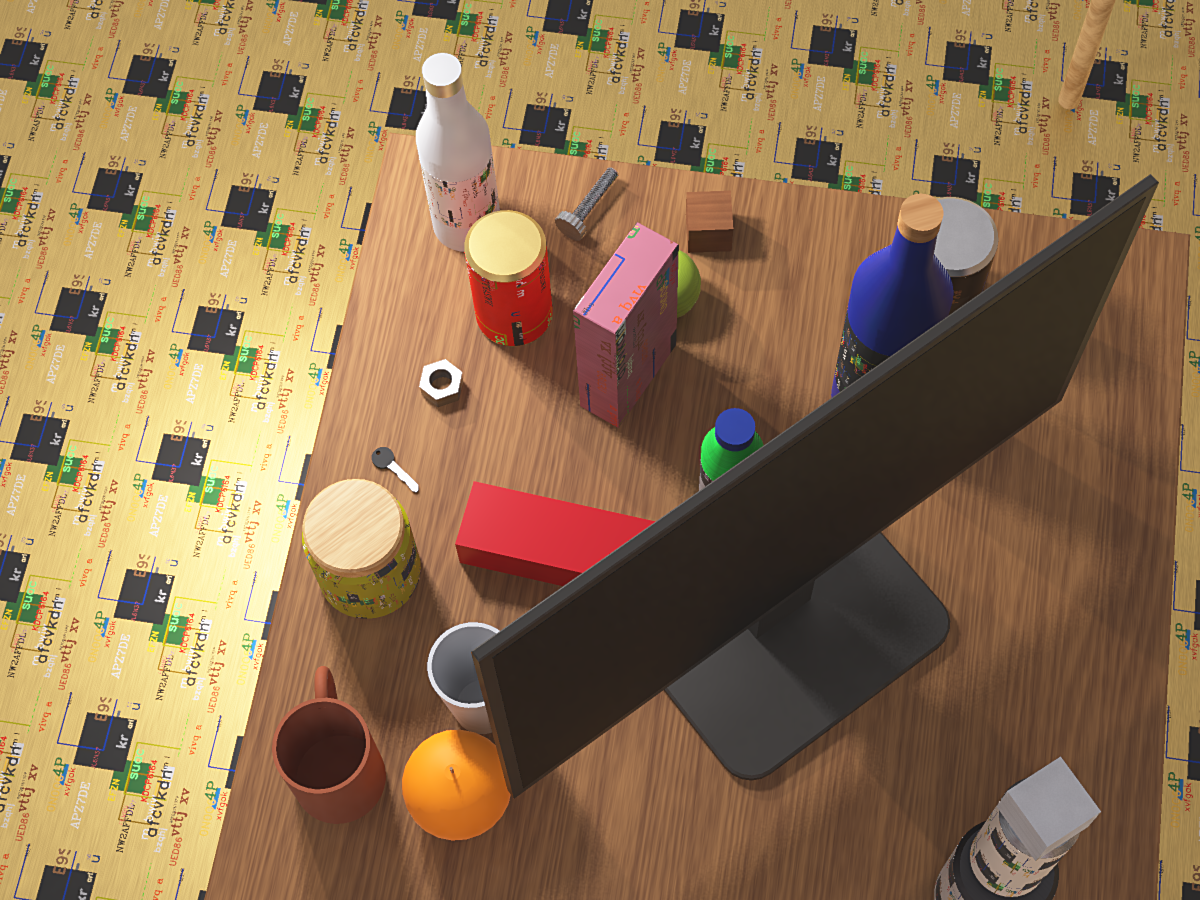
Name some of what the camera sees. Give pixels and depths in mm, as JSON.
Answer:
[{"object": "monitor", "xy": [796, 536], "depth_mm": 1362}, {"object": "can", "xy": [509, 277], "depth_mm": 1578}]

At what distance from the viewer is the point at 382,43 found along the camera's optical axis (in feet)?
8.790

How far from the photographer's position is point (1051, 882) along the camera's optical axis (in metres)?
1.386

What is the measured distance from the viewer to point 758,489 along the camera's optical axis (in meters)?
1.219

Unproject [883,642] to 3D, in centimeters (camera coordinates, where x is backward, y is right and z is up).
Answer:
(-156.4, 22.4, -15.2)

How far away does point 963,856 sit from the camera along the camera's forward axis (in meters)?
1.395

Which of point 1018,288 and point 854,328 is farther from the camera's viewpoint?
point 854,328

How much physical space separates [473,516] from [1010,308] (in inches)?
19.82

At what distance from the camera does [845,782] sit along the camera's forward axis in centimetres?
153.0

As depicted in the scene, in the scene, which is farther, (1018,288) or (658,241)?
(658,241)

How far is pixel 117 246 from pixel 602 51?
69.1 cm

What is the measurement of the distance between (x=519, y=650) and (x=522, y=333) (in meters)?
0.543

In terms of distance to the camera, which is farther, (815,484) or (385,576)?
(385,576)

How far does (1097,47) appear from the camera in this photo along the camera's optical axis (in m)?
2.491

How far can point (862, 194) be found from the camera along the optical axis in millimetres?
1741

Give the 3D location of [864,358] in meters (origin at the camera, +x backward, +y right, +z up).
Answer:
(-1.532, 0.204, 0.071)

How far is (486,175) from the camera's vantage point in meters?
1.638

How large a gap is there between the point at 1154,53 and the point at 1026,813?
5.486ft
